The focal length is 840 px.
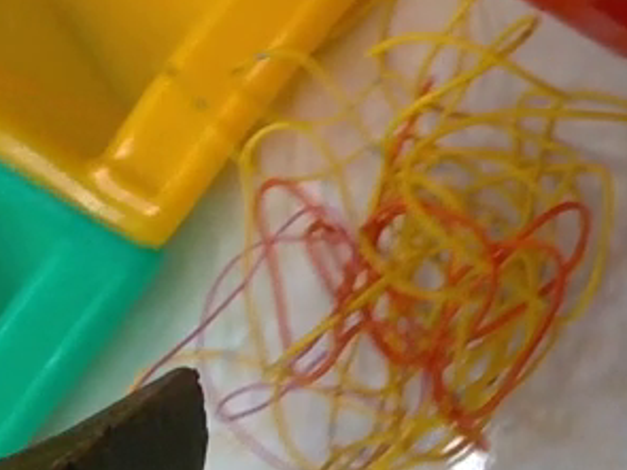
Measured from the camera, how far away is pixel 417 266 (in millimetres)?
217

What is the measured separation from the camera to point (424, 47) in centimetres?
24.7

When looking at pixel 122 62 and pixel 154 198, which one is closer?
pixel 154 198

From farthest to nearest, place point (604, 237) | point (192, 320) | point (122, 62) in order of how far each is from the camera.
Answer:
point (122, 62)
point (192, 320)
point (604, 237)

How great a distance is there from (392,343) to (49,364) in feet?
0.385

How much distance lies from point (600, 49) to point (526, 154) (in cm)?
3.3

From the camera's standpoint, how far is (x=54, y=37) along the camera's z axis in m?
0.325

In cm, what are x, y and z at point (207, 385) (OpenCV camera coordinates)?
(-3.4, 5.0, 28.0)

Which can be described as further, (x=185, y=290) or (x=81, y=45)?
(x=81, y=45)

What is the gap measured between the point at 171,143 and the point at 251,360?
0.072 m

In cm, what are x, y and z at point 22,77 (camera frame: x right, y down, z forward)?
(-8.9, -4.8, 27.7)

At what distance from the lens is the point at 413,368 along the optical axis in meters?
0.225

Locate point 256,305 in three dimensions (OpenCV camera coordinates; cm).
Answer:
(-1.8, 2.3, 27.3)

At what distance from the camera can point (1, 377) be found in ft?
0.917

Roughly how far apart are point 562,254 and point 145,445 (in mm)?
126

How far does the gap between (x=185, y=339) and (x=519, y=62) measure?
144 mm

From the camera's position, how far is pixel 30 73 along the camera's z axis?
0.282m

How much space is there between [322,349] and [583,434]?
0.086 m

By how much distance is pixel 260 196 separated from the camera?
278 millimetres

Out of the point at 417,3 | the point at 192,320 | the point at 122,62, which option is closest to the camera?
the point at 417,3

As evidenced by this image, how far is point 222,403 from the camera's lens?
10.84 inches

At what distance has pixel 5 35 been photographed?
0.296m

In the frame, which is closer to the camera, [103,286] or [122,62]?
[103,286]
